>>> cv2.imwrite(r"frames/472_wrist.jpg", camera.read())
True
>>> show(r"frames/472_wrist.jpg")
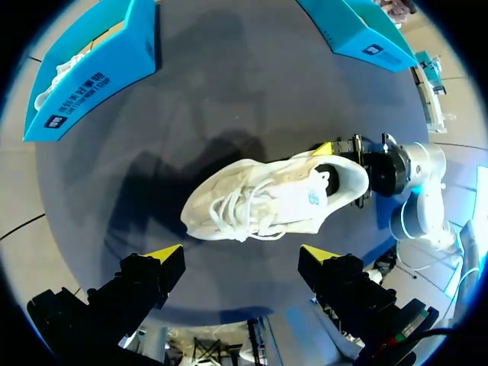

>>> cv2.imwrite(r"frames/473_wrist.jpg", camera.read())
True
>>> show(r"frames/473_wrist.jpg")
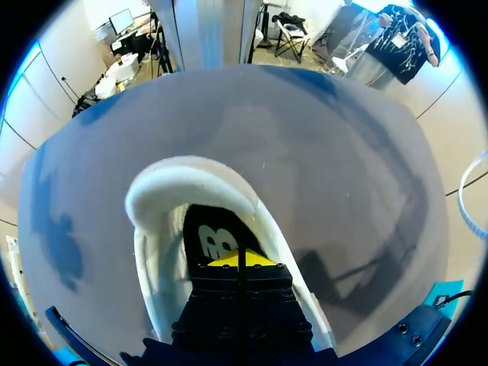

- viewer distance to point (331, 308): 13.4cm
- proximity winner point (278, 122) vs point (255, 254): Point (255, 254)
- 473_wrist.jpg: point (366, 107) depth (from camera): 24.9cm
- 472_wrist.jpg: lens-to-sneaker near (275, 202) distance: 18.5cm
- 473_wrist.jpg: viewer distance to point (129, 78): 129.2cm
